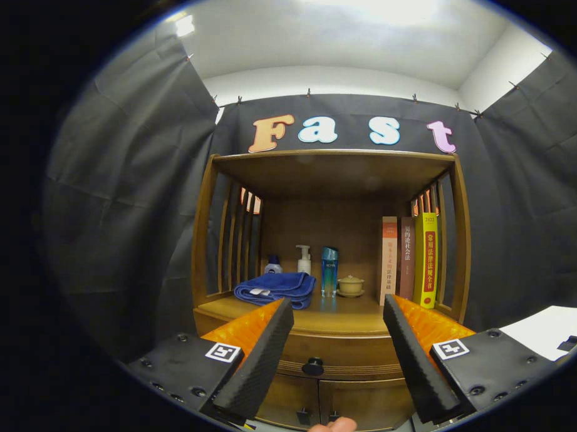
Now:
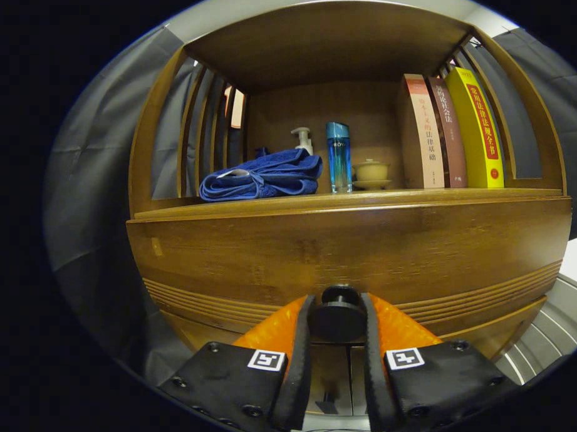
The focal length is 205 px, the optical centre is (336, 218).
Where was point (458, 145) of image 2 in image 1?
[410, 276]
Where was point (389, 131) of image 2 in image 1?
[369, 249]
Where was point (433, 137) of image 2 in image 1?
[392, 273]
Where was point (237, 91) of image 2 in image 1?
[256, 197]
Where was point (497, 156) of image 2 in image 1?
[432, 289]
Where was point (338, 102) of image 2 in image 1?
[334, 223]
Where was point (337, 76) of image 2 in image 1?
[336, 198]
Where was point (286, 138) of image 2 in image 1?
[292, 248]
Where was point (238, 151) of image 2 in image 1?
[255, 254]
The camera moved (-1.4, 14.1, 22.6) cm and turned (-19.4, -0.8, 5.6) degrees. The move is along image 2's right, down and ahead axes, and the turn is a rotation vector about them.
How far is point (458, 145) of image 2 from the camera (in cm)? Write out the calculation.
Match in image 1: (410, 276)
Lens distortion: too large to triangulate
Depth ≈ 31.8 cm
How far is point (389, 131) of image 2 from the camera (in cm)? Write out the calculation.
Match in image 1: (369, 249)
Lens distortion: too large to triangulate
Depth ≈ 49.5 cm
